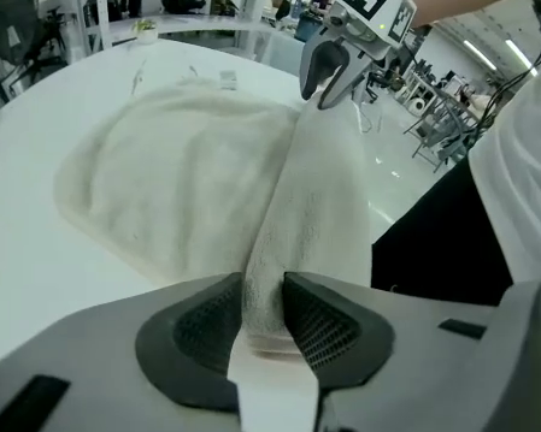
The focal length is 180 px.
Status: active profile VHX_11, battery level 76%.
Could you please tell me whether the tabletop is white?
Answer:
Yes, the tabletop is white.
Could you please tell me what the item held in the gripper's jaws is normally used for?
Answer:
It is normally used for drying or wiping things.
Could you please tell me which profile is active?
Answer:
The active profile is VHX_11.
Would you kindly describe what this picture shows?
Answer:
A gripper with dark jaw pads holds part of a whitish towel at a white table, while a second gripper holds the towel farther away and a cluttered room is visible in the background.
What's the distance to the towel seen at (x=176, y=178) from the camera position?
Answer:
Depth: 165 millimetres.
